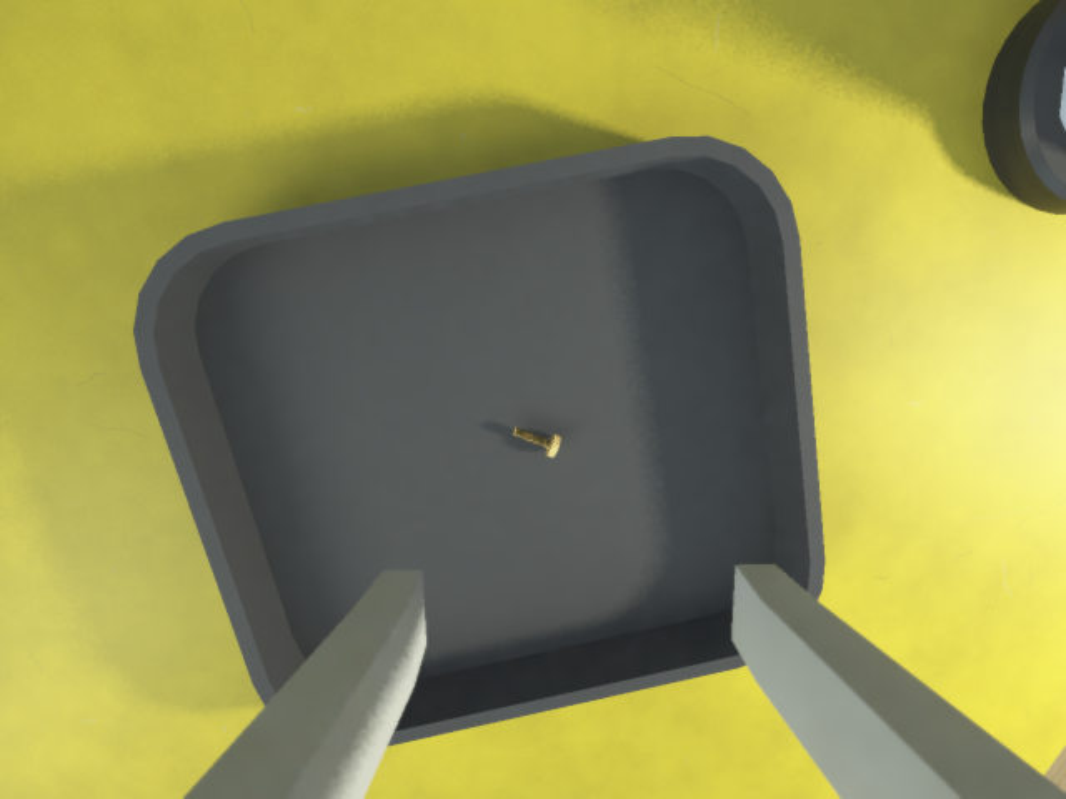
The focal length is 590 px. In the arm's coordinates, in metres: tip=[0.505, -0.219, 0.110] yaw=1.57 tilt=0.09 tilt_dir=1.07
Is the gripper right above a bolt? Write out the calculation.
Bolt: pixel (540, 440)
Spot straight below the gripper: (536, 450)
Gap right in the image ≈ 0.002 m
Gap up in the image ≈ 0.006 m
Image right, in the arm's axes = (cos(yaw), sin(yaw)) = (cos(1.57), sin(1.57)) = (0.001, 1.000)
Image up, in the arm's axes = (-sin(yaw), cos(yaw)) = (-1.000, 0.001)
Move = gap right · image right + gap up · image up = 0.002 · (0.001, 1.000) + 0.006 · (-1.000, 0.001) = (-0.006, 0.002) m
Goal = tip + move = (0.505, -0.219) + (-0.006, 0.002) = (0.499, -0.217) m
Distance to move = √((-0.006)² + 0.002²) = 0.006 m
Lined up (within 0.02 m)? 0.006 < 0.02, so yes
